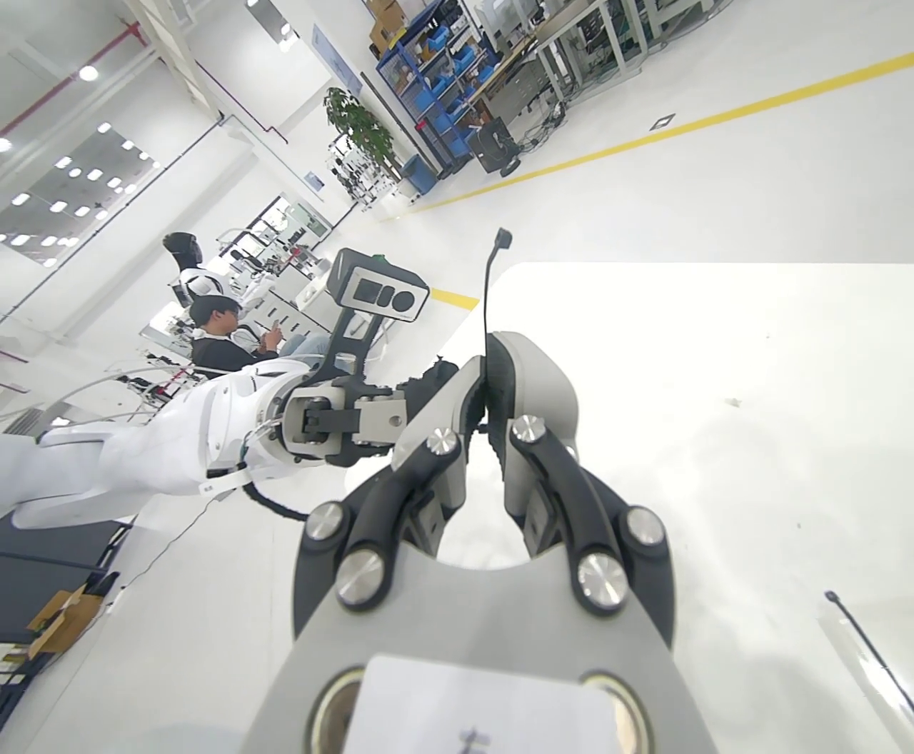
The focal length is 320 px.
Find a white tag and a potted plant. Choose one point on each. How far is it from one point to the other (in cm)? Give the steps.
White tag: pixel (414, 705), depth ≈ 4.2 cm
Potted plant: pixel (347, 113), depth ≈ 423.4 cm
Gap in the image plane ≈ 370.3 cm
Depth gap = 423.4 - 4.2 = 419.2 cm
Total distance = √(gap in the image plane² + depth gap²) = √(370.3² + 419.2²) = 559.3 cm
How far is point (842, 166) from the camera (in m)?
1.12
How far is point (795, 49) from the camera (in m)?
1.66
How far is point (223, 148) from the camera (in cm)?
492.6
